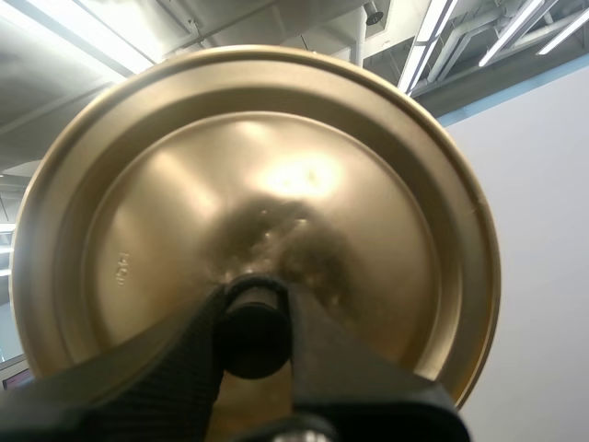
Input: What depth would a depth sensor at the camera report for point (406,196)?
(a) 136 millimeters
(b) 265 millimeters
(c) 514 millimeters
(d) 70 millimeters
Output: (a)
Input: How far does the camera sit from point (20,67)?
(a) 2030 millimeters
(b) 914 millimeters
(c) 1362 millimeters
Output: (a)
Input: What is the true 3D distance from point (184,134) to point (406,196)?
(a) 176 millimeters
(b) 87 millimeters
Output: (b)
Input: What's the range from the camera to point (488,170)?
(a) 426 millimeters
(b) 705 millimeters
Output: (a)
